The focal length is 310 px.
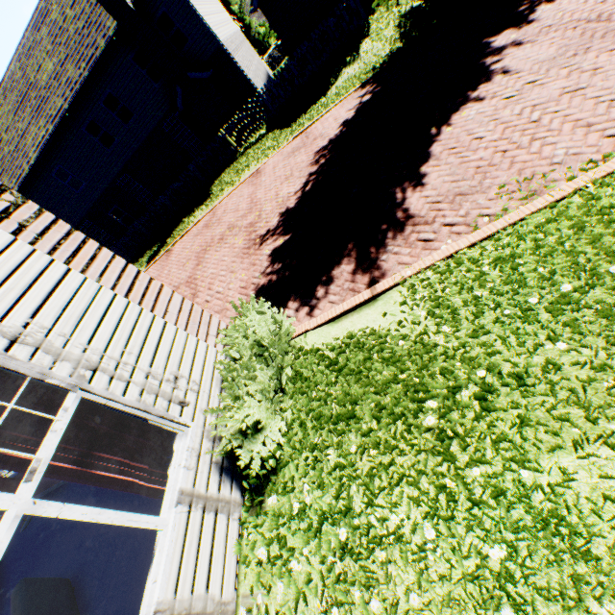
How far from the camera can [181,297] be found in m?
5.21

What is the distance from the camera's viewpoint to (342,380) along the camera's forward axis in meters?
3.65

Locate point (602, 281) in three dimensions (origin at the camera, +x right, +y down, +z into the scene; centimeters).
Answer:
(292, -26, 304)

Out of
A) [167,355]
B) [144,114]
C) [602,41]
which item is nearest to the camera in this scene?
[167,355]

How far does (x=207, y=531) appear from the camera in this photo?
3107 mm

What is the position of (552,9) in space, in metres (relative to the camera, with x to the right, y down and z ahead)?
(5.48, -6.69, 6.89)

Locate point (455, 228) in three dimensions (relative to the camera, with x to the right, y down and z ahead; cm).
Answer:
(221, -119, 461)

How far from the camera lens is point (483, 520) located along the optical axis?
2316 millimetres

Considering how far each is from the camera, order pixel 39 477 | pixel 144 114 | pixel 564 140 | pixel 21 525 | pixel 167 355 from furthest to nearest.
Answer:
pixel 144 114 → pixel 21 525 → pixel 564 140 → pixel 167 355 → pixel 39 477

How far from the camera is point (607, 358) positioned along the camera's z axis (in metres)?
2.69

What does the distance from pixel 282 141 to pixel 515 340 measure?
1273 centimetres

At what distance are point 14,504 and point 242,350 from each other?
2402mm

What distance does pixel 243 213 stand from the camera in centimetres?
1070

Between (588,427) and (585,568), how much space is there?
97 cm

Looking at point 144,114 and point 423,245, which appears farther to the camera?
point 144,114

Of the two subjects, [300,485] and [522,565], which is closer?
[522,565]

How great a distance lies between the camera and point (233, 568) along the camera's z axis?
3.14 m

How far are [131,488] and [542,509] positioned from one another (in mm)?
3674

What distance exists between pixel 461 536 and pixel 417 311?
251cm

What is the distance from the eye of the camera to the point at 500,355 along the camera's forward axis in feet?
10.3

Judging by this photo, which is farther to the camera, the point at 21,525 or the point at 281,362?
the point at 21,525

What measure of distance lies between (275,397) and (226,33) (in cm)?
2226

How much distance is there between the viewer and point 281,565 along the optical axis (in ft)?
9.33
